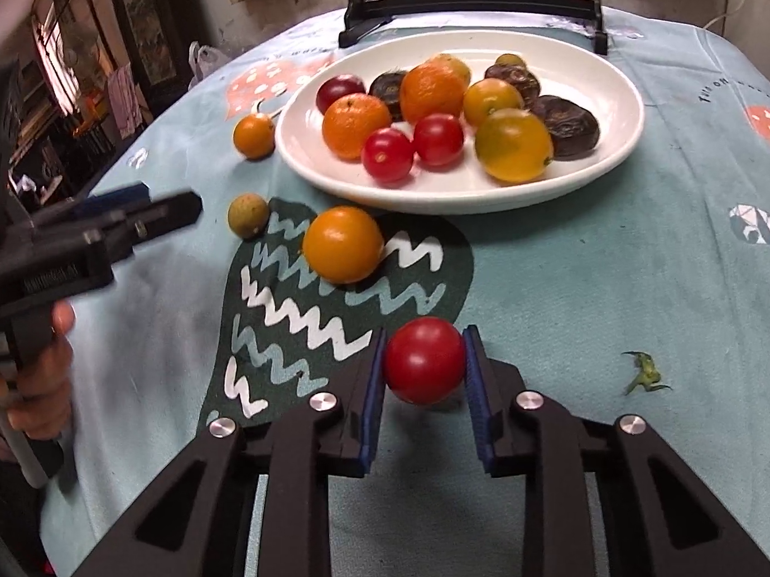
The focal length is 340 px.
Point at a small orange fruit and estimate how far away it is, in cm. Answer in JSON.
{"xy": [343, 244], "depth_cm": 14.4}
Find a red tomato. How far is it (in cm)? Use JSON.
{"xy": [424, 359], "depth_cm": 10.0}
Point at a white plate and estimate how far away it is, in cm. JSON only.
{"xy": [566, 70], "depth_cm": 24.7}
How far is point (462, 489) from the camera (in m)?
0.099
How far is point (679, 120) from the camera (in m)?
0.202
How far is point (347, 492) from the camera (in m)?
0.102
